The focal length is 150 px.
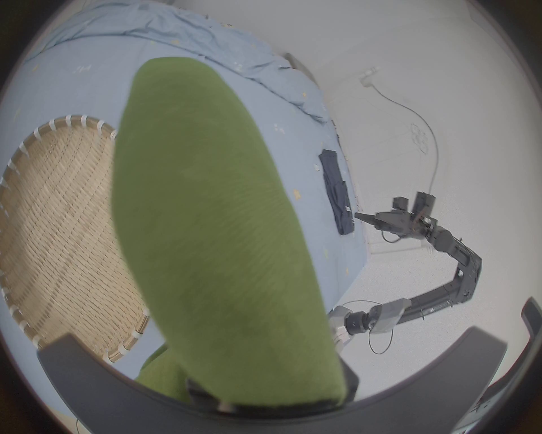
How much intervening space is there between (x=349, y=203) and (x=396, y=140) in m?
0.593

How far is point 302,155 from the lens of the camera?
0.529m

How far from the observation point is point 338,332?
1.311ft

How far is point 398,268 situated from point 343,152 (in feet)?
2.992

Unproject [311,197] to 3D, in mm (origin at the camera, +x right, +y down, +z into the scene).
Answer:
(144, -69, 506)

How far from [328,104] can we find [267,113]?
39.22 inches

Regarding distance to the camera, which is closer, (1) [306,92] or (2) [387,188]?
(1) [306,92]

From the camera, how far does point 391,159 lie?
29.75 inches

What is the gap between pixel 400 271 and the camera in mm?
721

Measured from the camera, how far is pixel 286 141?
0.471 metres

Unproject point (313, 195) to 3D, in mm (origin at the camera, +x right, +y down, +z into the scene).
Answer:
(154, -78, 517)

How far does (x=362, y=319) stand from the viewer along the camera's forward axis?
1.292 ft

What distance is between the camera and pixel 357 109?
86.3 centimetres

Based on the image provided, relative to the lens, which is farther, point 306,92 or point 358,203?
point 358,203

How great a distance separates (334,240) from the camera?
571 millimetres

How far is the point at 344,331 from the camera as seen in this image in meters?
0.402

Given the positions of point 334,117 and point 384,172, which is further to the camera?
point 334,117

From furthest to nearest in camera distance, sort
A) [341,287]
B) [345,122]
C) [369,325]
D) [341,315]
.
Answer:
1. [345,122]
2. [341,287]
3. [341,315]
4. [369,325]

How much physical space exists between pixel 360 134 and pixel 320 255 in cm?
98.3

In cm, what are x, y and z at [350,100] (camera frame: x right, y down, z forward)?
(64.0, -93.8, 88.7)

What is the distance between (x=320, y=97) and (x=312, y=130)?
327 mm

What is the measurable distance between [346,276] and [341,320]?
0.729 ft

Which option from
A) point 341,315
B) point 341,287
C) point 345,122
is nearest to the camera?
point 341,315
